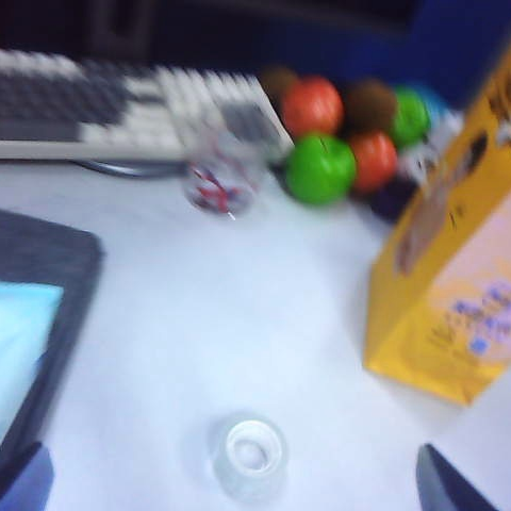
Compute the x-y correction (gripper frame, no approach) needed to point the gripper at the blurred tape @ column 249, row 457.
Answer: Left by 0.4 inches / down by 7.5 inches.
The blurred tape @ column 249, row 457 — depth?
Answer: 12.6 inches.
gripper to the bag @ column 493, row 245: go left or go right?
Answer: Right.
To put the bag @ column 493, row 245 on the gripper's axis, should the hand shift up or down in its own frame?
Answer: Down.
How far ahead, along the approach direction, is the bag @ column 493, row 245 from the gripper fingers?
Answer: 8.3 inches.
